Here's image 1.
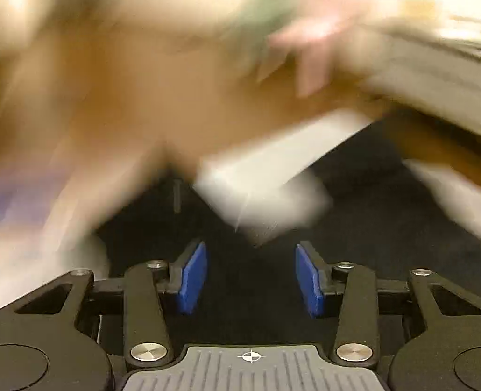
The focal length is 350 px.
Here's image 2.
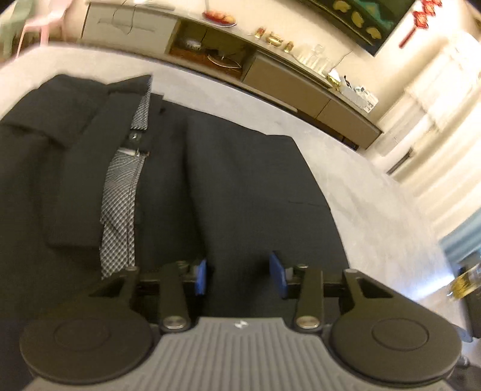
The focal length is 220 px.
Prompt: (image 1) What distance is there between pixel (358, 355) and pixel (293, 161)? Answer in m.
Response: 0.38 m.

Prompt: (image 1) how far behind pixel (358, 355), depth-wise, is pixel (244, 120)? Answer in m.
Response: 1.52 m.

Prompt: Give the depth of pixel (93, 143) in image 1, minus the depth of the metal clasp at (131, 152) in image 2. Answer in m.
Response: 1.34 m.

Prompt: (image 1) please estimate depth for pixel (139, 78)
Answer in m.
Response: 2.09 m.

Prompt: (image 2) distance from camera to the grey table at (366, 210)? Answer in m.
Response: 0.31 m.

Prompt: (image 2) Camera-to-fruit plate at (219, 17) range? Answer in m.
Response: 1.06 m.

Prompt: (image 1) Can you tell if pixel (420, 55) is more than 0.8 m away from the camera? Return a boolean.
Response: True

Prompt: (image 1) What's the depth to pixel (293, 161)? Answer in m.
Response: 0.43 m.

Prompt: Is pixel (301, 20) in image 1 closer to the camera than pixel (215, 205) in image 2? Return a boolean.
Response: False

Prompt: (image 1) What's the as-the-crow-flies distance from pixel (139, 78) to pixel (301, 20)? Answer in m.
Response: 1.12 m.

